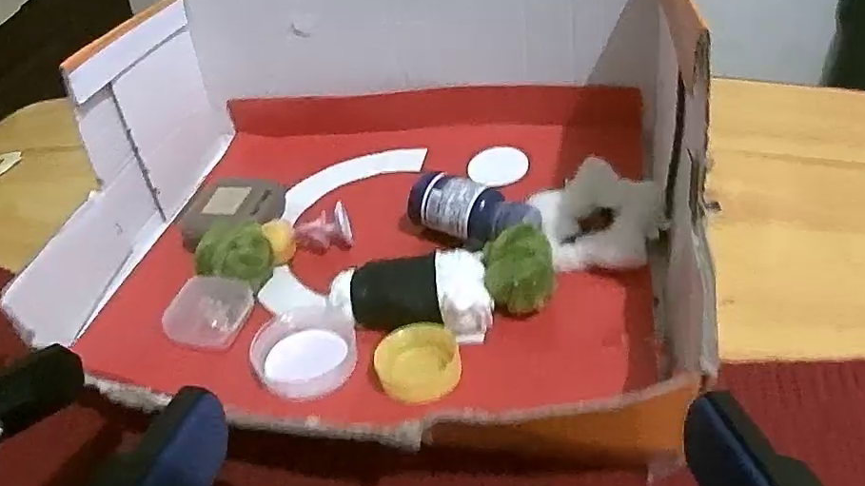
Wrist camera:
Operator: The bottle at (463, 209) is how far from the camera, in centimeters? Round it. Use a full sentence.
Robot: The z-distance from the camera to the bottle at (463, 209) is 25 centimeters.
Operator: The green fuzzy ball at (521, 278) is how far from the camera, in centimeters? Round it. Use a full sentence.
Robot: The z-distance from the camera to the green fuzzy ball at (521, 278) is 21 centimeters.
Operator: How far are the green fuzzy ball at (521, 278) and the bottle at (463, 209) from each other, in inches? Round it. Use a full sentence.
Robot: The estimated distance from the bottle at (463, 209) to the green fuzzy ball at (521, 278) is 2 inches.
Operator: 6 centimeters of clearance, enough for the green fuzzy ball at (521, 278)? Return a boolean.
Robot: true
